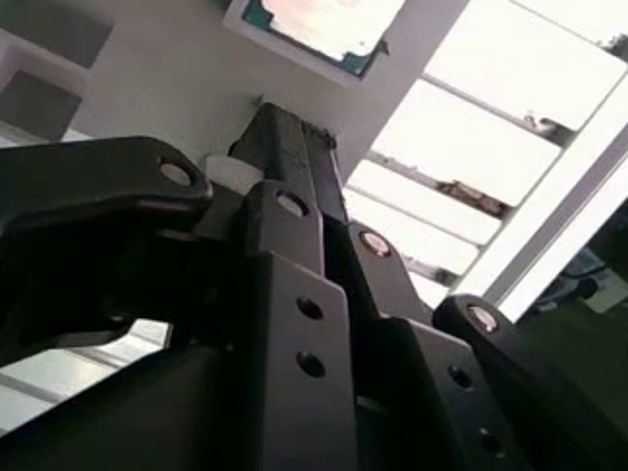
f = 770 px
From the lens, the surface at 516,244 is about 34 cm away.
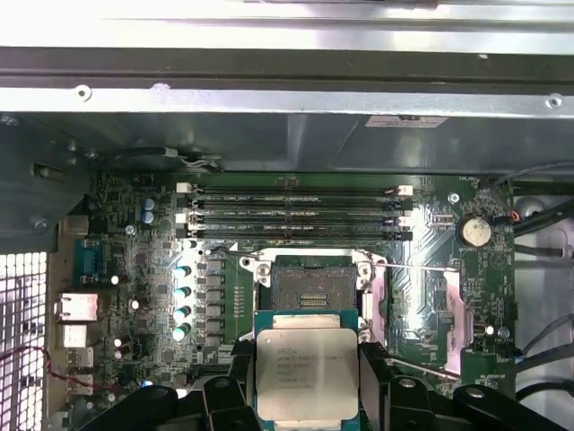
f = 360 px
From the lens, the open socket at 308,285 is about 25 cm away.
